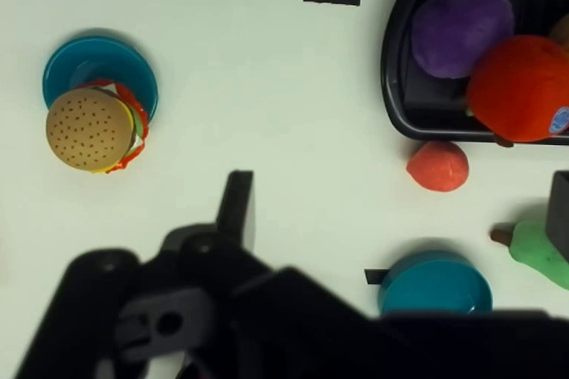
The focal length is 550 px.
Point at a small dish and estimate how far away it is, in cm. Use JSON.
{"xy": [101, 58], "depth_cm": 48.4}
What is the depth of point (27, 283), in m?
0.542
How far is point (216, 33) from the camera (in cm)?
48.6
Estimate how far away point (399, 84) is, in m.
0.478
